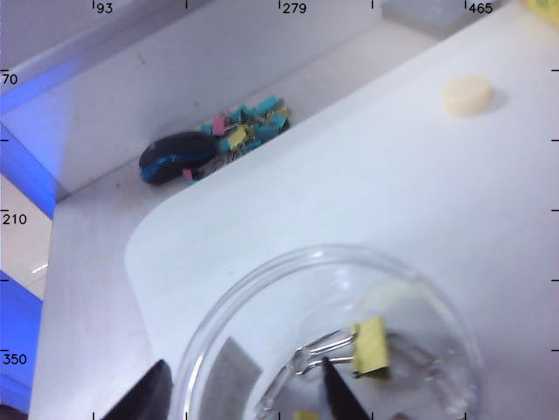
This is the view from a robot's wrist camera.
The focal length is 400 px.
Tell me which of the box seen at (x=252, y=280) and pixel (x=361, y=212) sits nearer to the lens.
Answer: The box seen at (x=252, y=280).
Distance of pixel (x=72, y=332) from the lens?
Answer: 0.362 meters.
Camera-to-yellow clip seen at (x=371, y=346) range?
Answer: 0.181 meters.
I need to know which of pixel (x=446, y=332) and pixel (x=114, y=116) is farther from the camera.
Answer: Pixel (x=114, y=116).
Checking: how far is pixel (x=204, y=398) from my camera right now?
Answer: 0.145 meters.
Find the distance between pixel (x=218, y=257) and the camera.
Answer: 0.275 meters.
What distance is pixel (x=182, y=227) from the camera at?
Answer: 0.315 meters.
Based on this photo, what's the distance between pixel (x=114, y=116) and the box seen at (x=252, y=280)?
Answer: 0.427 meters.
